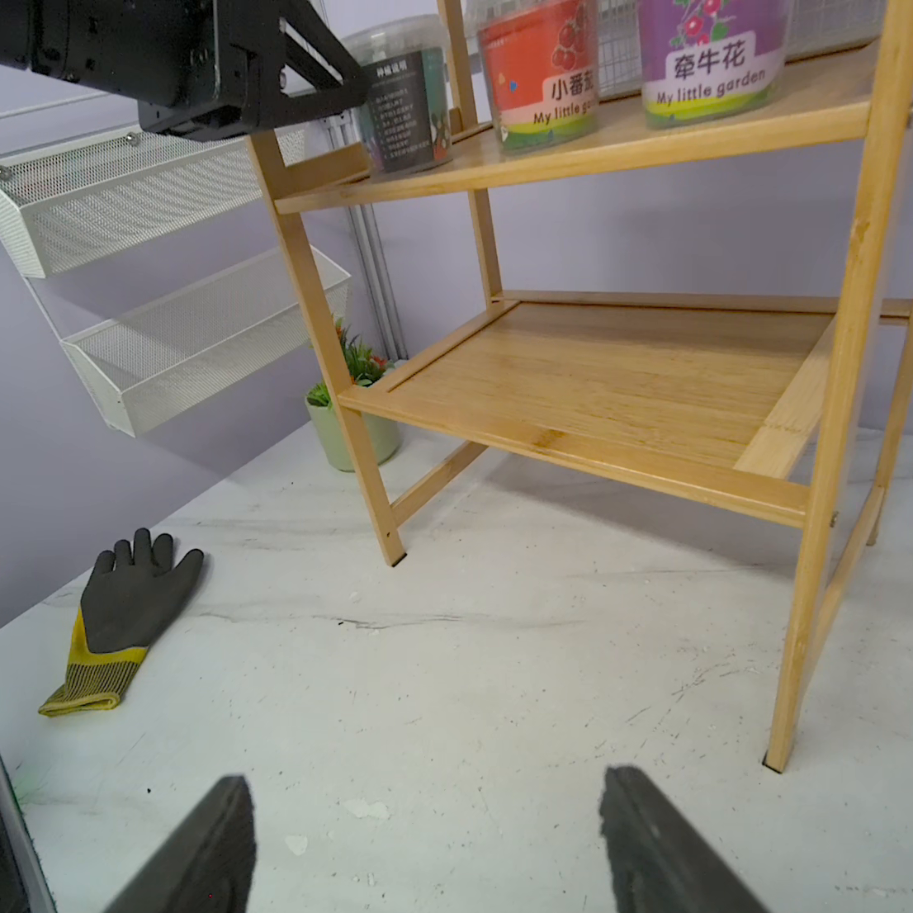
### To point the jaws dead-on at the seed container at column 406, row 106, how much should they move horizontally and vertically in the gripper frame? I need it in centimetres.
Move 1cm left and 13cm up.

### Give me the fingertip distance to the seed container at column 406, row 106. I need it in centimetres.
I'd put it at 34cm.

